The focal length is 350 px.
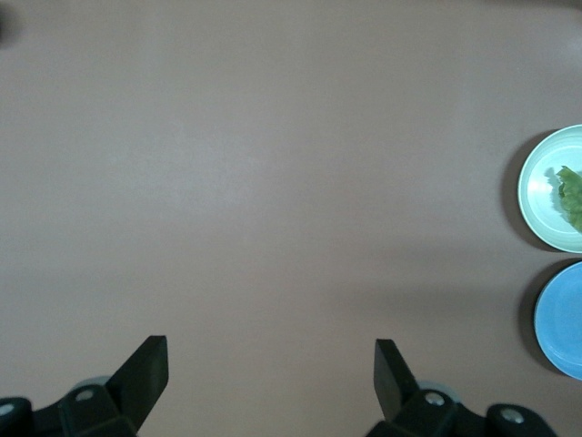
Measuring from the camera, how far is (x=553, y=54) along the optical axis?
549 millimetres

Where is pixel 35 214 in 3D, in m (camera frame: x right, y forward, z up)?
(-0.436, 0.589, 0.014)

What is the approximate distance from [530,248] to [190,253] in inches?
21.65

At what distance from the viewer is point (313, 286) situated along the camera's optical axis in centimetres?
57.4

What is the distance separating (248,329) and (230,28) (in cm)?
49.0

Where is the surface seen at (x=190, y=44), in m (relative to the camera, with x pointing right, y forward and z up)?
(-0.169, 0.571, 0.291)

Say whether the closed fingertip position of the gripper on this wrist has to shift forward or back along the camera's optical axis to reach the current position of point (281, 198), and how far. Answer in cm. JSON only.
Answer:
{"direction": "forward", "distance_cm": 40.8}

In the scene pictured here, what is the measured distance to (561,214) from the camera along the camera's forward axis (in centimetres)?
55.0

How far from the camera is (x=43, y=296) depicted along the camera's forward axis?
0.592 meters

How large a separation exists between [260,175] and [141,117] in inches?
8.63

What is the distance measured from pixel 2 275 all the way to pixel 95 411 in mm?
659

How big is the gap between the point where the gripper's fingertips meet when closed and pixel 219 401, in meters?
0.494

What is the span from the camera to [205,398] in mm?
585

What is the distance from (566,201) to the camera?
0.548 meters

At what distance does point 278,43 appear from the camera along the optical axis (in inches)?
22.28

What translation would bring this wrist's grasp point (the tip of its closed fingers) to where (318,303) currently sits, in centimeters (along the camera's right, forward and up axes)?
(5.1, 41.0, -7.0)

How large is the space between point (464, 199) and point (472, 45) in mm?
244

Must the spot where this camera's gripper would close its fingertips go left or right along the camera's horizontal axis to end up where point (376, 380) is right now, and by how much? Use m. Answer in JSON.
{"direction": "right", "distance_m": 0.045}

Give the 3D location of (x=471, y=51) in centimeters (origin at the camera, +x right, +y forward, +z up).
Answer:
(28.2, 55.4, 27.1)

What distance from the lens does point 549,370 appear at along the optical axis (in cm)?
56.4

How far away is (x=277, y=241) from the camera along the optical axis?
574 millimetres

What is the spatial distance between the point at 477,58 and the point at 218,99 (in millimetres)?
419
